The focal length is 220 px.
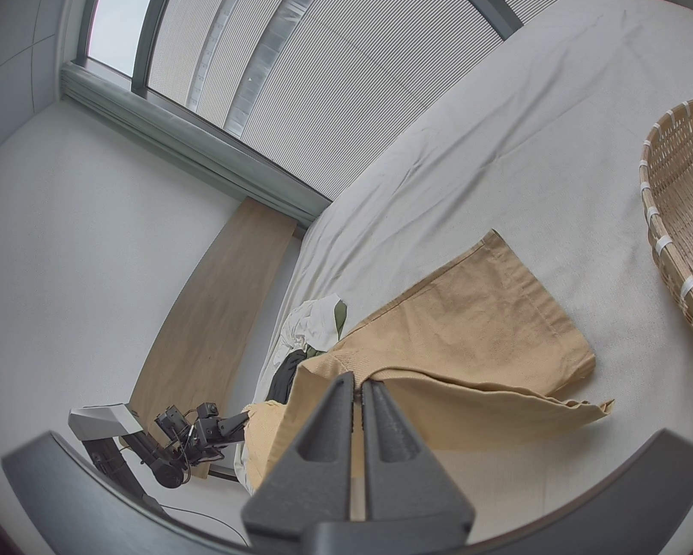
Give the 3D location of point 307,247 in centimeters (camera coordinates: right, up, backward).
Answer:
(-21.9, 17.0, -124.2)

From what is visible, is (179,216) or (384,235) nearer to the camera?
(384,235)

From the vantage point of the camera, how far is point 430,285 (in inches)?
14.30

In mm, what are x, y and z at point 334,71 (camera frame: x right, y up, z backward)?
(-66, 979, -806)

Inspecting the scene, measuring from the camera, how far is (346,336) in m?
0.485

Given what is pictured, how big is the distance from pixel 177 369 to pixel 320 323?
2.406 feet

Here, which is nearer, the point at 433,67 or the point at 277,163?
the point at 433,67

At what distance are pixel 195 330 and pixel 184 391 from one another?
0.273m

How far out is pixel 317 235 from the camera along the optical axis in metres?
1.189

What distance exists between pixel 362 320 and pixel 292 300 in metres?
0.615

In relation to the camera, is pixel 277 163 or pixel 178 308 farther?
pixel 277 163

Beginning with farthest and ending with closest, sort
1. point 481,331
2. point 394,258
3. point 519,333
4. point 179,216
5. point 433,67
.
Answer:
1. point 179,216
2. point 433,67
3. point 394,258
4. point 481,331
5. point 519,333

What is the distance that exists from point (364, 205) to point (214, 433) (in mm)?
801

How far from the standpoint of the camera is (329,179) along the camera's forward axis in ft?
4.254

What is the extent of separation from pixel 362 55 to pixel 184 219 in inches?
50.87

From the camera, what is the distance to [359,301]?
1.792 feet

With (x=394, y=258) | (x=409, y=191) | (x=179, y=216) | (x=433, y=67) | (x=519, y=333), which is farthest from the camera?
(x=179, y=216)

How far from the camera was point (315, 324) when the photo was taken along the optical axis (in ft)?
2.026

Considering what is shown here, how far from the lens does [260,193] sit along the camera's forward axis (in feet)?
4.234

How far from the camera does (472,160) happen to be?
393 millimetres

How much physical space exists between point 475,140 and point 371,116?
2.531ft

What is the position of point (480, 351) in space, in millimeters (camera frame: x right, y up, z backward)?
(163, -93, -240)

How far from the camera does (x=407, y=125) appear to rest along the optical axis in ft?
3.139
